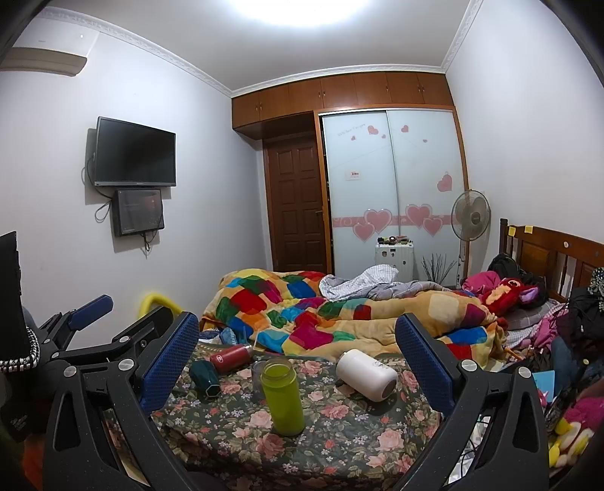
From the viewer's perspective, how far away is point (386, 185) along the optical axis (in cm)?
217.1

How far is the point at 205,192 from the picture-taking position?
82.11 inches

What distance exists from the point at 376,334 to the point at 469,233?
1.413 metres

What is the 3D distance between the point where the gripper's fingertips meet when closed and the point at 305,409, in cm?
44.1

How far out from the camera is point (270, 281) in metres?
1.310

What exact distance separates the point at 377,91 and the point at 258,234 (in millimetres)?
2368

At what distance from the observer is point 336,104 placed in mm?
2103

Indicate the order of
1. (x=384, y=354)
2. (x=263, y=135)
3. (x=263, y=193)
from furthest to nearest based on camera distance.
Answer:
(x=263, y=193) > (x=263, y=135) > (x=384, y=354)

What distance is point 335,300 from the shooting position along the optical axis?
1172 millimetres

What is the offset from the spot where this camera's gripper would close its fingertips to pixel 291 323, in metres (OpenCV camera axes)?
(-0.014, 0.305, 0.929)

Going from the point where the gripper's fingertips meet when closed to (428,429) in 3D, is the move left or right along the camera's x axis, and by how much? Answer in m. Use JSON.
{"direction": "right", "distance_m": 0.307}

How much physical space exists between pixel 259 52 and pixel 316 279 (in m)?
2.099

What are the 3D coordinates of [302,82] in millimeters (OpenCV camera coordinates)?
(85, -1884, 2145)

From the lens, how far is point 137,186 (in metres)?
1.261

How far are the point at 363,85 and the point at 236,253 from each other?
7.778 ft

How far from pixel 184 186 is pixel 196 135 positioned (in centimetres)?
55.6

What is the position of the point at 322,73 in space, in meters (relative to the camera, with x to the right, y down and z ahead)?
(0.312, -1.944, 2.029)

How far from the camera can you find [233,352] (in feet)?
1.972

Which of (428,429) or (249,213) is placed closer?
(428,429)

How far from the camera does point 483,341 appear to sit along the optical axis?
0.582 meters

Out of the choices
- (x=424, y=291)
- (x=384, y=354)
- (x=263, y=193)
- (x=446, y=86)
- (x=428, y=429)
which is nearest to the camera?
(x=428, y=429)

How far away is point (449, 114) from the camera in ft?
5.793

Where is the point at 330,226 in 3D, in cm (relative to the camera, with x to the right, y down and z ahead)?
(37.4, -24.6, 241.8)

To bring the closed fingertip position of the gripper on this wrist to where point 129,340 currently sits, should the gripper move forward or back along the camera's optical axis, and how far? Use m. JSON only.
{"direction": "back", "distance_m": 0.026}

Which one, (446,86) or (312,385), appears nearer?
(312,385)

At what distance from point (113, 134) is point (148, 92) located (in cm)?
56.5

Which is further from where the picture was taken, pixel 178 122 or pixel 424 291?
pixel 178 122
